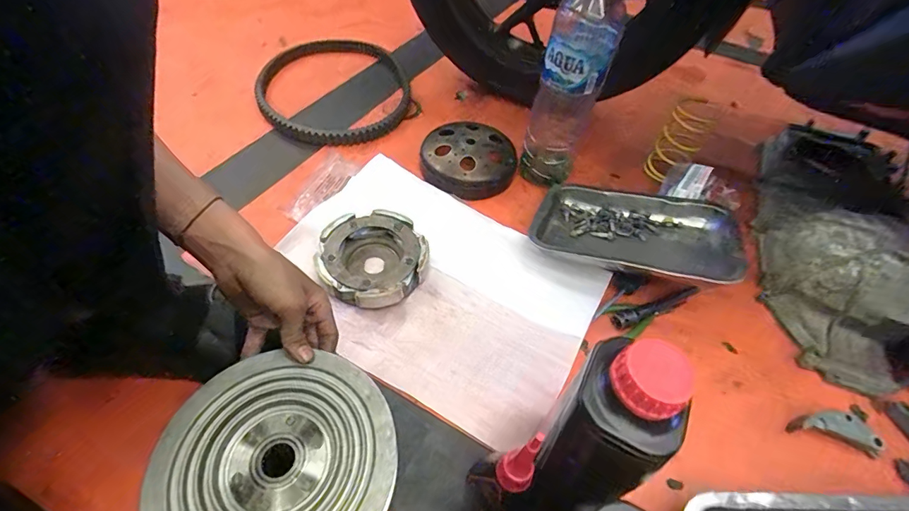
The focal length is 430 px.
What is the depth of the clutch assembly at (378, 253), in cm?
55.6
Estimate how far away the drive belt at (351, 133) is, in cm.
81.3
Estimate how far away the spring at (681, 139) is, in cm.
71.5
